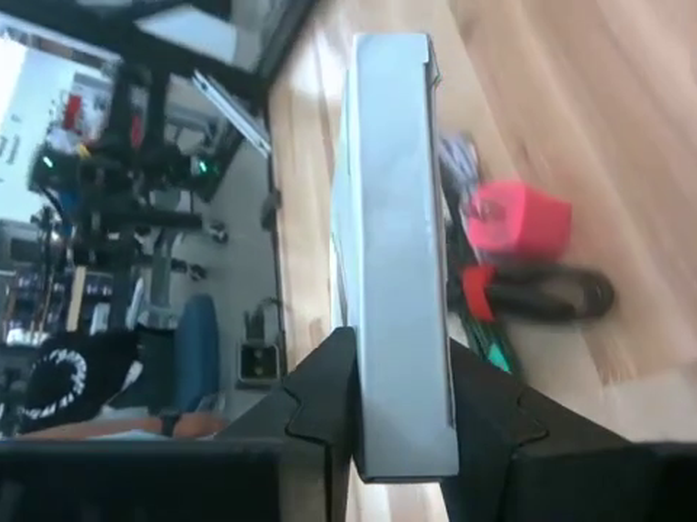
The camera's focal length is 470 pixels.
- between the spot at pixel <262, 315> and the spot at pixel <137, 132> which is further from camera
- The spot at pixel <137, 132>
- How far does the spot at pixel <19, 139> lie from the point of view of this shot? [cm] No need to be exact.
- 356 cm
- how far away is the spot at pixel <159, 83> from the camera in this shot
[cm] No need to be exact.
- 84 cm
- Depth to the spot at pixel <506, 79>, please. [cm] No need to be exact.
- 30 cm
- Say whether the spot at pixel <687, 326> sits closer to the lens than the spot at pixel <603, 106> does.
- Yes
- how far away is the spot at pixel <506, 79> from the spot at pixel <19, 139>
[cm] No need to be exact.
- 425 cm
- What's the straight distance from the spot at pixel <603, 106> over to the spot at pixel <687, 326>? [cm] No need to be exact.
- 12 cm
